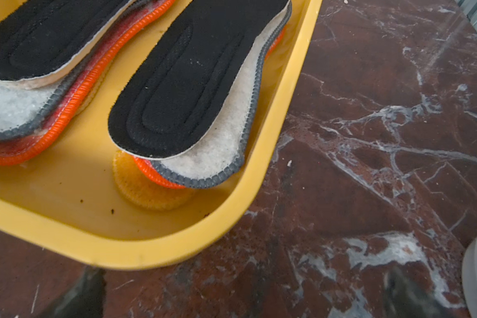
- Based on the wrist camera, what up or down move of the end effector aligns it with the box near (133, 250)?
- In the gripper's frame, the box near (133, 250) sits relative to its pointing line, up or down, at 1.1 cm up.
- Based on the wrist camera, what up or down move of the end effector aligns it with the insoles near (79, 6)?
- In the gripper's frame, the insoles near (79, 6) sits relative to its pointing line, up or down, at 6.7 cm up.
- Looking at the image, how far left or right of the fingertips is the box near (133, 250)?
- For the fingers to line up with the box near (133, 250), the hand should shift 3.7 cm to the left.
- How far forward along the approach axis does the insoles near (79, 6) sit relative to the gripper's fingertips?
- Ignoring sideways offset, the insoles near (79, 6) are ahead of the fingertips along the tool axis by 16.8 cm.
